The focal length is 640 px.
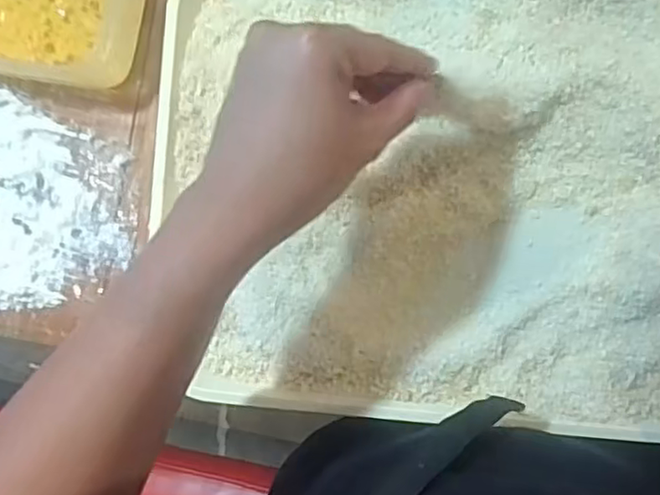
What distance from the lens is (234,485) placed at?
73.4 centimetres

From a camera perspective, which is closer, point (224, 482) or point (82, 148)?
point (82, 148)

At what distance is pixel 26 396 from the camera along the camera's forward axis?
0.996 feet

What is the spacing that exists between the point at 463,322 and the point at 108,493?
22.6 centimetres

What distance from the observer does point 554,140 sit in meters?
0.40

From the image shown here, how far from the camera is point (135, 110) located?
0.49m

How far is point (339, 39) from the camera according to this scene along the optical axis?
0.28 meters

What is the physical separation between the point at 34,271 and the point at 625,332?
406 mm

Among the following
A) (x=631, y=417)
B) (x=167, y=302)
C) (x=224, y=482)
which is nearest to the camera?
(x=167, y=302)

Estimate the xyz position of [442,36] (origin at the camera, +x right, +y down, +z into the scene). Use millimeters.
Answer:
(73, -131, 412)

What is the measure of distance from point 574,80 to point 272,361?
0.26 meters

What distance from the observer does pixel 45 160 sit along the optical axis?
1.632 feet

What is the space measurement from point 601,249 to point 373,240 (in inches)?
5.83

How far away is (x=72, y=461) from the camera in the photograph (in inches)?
11.14

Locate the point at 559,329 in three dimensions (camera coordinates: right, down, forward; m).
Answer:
(0.150, 0.053, 0.396)

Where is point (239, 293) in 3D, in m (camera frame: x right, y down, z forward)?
(-0.056, 0.032, 0.435)

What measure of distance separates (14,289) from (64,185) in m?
0.08

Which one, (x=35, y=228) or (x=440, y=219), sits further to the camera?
(x=35, y=228)

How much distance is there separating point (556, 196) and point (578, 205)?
0.01 m

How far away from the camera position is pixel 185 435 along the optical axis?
125.3cm

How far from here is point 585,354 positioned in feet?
1.28

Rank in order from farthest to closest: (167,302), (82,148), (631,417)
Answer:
(82,148) > (631,417) > (167,302)

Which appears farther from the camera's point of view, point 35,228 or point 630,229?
point 35,228
